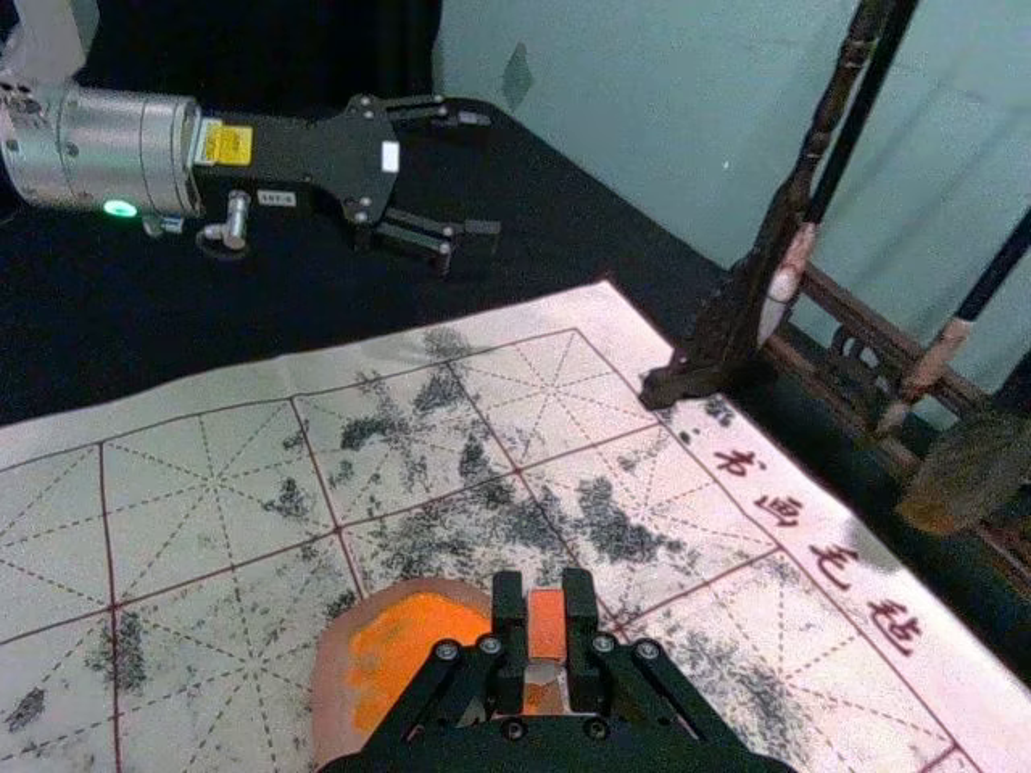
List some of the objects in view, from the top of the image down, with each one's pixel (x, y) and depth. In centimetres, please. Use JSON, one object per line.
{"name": "calligraphy brush", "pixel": [783, 289], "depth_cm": 32.0}
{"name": "calligraphy brush", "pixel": [930, 367], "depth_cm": 25.7}
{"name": "calligraphy brush", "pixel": [980, 462], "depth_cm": 22.9}
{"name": "white calligraphy felt mat", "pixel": [174, 558], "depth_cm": 29.0}

